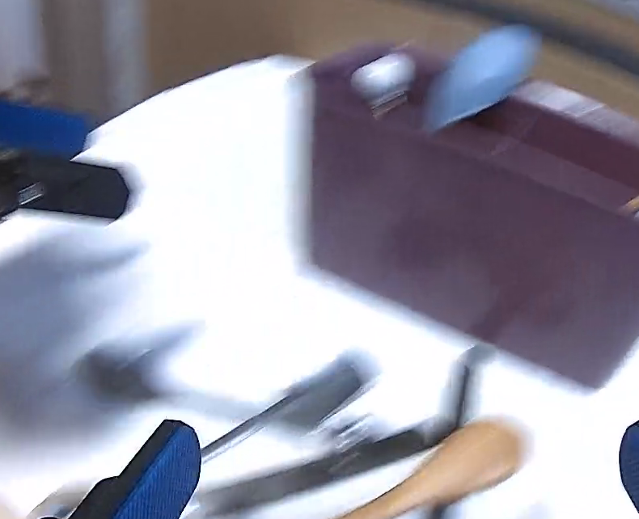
[request] distance camera pixel (192,340)
Answer in a sentence.
[reply] Along the camera's viewing axis, pixel (192,340) is 23.1cm out.
[request] Nearer to camera: pixel (357,263), or pixel (433,218)? Answer in a sentence.
[reply] Of pixel (357,263) and pixel (433,218), the one in front from the camera's view is pixel (433,218).
[request] At what distance from the camera does pixel (307,478) appear? Answer in a sentence.
[reply] Seen from the camera, pixel (307,478) lies at a depth of 18.2cm.
[request] How much further away from here is pixel (268,187) than pixel (611,440)? Answer in a sentence.
[reply] The distance from the camera to pixel (268,187) minus the distance to pixel (611,440) comes out to 13.8cm.
